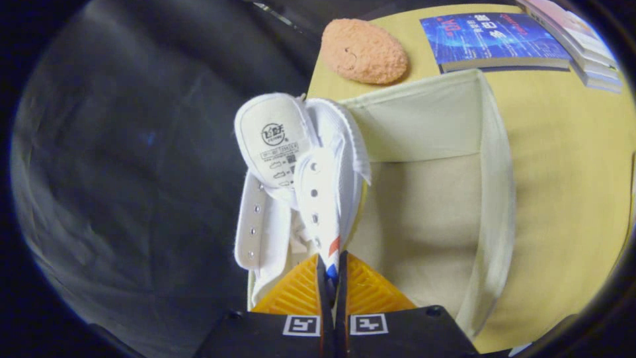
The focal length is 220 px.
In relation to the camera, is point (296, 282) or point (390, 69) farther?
point (390, 69)

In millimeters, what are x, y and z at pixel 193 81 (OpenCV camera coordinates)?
(-302, -259, 403)

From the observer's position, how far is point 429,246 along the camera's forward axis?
27.0 centimetres

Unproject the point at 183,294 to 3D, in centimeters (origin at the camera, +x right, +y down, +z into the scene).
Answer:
(-34.7, 33.5, 39.1)

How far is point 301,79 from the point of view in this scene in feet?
1.96

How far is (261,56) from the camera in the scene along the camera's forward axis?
0.50m

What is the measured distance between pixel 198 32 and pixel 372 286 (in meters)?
0.65

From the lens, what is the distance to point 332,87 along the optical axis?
0.47 m

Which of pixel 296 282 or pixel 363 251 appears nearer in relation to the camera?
pixel 296 282

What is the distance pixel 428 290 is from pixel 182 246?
50.6cm

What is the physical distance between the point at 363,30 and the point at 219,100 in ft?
1.22

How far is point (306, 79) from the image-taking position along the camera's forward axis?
612mm

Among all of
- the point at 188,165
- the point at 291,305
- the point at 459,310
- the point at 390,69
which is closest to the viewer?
the point at 291,305

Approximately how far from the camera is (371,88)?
381 mm

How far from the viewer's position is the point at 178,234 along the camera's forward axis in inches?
16.09

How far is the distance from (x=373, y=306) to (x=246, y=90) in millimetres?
575

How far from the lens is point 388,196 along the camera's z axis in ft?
1.10

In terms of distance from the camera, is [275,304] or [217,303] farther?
[217,303]

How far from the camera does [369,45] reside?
303 millimetres

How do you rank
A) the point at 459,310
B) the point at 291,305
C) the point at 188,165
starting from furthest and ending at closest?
the point at 188,165, the point at 459,310, the point at 291,305

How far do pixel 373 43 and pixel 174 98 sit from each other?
1.437 feet

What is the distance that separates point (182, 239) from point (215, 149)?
0.837 ft

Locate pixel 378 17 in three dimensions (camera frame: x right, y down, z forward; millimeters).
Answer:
(164, -539, 440)
